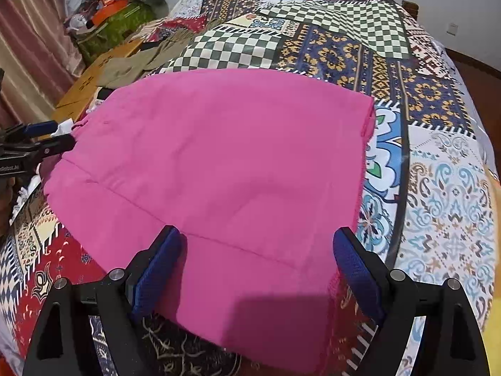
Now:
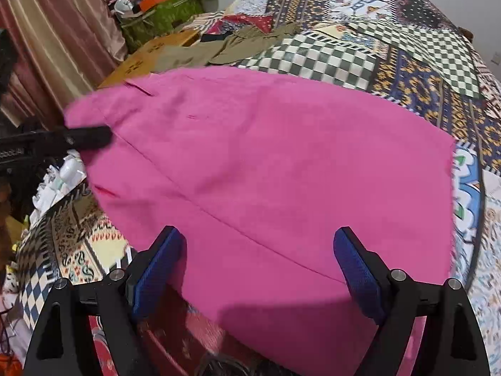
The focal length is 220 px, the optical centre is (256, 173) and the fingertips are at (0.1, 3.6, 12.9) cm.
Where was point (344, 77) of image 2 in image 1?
[248, 61]
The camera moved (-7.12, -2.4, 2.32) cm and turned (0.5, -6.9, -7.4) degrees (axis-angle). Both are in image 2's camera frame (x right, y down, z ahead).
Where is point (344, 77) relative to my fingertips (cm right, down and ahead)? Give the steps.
In image 1: (248, 61)
Lens distortion: too large to triangulate
Estimated depth ≈ 24.1 cm
Right of the camera ≈ 11.2 cm
Down from the camera ≈ -12.1 cm
From the fingertips = (right, down, depth) − fingertips = (11.2, -12.1, 24.1) − (0.1, 3.6, 12.9) = (11.1, -15.7, 11.2) cm
Is that point where the fingertips would close? no
